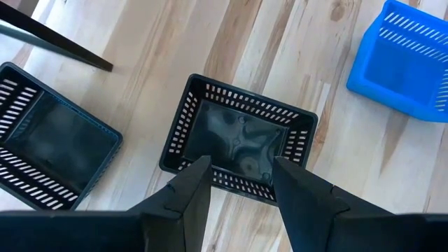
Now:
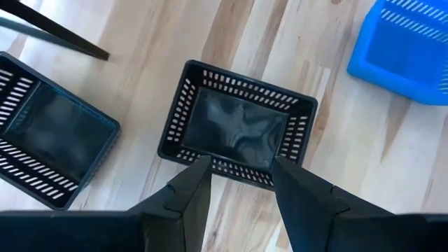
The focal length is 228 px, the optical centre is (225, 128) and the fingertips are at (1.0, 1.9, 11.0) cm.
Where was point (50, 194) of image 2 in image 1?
[49, 205]
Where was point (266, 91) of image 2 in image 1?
[267, 105]
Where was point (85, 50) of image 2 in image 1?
[89, 61]
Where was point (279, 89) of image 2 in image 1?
[280, 104]
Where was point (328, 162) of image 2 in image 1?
[328, 175]
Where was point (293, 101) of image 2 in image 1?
[294, 115]
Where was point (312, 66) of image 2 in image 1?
[312, 81]
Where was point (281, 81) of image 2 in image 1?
[282, 95]
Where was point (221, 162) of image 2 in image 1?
[221, 175]
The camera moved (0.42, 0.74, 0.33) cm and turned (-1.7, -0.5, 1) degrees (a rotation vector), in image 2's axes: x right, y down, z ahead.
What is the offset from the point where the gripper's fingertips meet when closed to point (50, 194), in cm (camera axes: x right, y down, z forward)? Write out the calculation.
In image 1: (49, 205)
Lens distortion: small
Without the rotation = (49, 205) rotated by (1.7, 0.5, -1) degrees = (55, 200)
Disparity in y = 200 - 194 = 6 px, too small to triangulate
Depth by eye ≈ 25.0 cm
Right of the camera ≈ -19.6 cm
Down from the camera ≈ 7.5 cm
From the fingertips = (right, down, depth) - fingertips = (-19.6, 7.5, 25.0) - (1.0, 1.9, 11.0) = (-20.6, 5.6, 14.0) cm
Would the fingertips close on that exact spot? no
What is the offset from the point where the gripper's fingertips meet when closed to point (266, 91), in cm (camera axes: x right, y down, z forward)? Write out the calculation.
In image 1: (267, 105)
Lens distortion: small
Without the rotation = (267, 105) rotated by (1.7, 0.5, -1) degrees = (269, 97)
Disparity in y = 97 - 91 = 6 px, too small to triangulate
Depth by eye ≈ 26.8 cm
Right of the camera = (x - centre x) · depth / focal length = (266 - 225) · 26.8 / 228 = 4.8 cm
Down from the camera = (y - centre y) · depth / focal length = (91 - 128) · 26.8 / 228 = -4.3 cm
From the fingertips = (right, down, depth) - fingertips = (4.8, -4.3, 26.8) - (1.0, 1.9, 11.0) = (3.8, -6.2, 15.8) cm
Would the fingertips close on that exact spot? no
